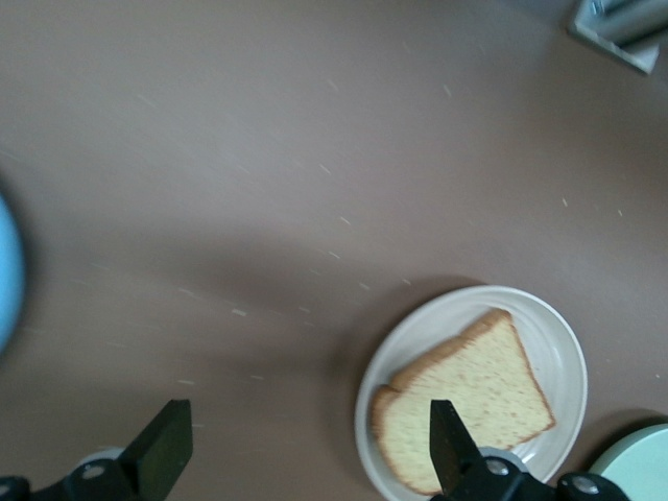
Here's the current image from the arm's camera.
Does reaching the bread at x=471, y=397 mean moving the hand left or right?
To center on the bread at x=471, y=397, the arm must translate right.
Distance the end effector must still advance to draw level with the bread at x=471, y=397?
Along the gripper's pointing direction, the bread at x=471, y=397 lies ahead of the fingertips by 15.1 cm.
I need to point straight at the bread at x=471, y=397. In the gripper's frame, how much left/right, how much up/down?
In the gripper's frame, pointing the fingers straight at the bread at x=471, y=397 calls for a shift of 11.6 cm to the right and 6.4 cm down.
